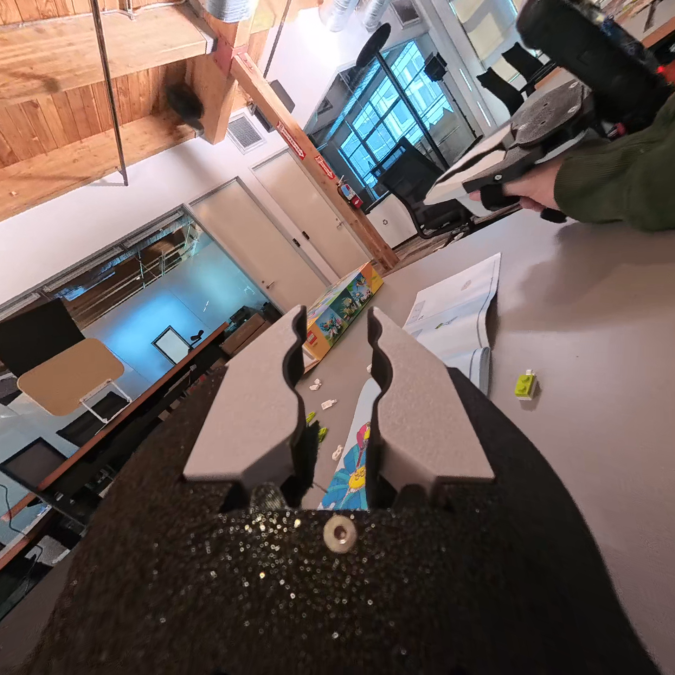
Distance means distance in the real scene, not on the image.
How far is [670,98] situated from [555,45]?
0.086m

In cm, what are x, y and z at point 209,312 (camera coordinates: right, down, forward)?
(-175.1, -34.3, 385.9)

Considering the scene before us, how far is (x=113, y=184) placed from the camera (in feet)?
11.144

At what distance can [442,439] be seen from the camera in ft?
0.232

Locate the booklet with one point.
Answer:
(456, 317)

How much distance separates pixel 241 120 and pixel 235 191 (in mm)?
1158

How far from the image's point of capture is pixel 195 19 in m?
2.832

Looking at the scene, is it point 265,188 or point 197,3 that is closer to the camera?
point 197,3

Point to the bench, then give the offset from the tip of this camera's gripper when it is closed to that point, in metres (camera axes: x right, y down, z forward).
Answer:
(584, 328), offset (0.169, 0.009, 0.042)

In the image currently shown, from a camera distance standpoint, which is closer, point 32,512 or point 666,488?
point 666,488

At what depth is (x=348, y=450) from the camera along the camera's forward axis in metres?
0.261

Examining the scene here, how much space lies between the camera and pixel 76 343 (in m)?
1.343

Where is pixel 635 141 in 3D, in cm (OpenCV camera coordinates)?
(21.9, -14.4, 20.9)

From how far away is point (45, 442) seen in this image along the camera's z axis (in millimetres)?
1933

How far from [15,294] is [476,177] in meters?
4.209

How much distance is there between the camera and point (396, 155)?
1.795m

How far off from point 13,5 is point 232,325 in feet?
10.103

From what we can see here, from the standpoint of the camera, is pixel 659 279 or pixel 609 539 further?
pixel 659 279

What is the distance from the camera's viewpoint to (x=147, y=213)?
3.548 metres
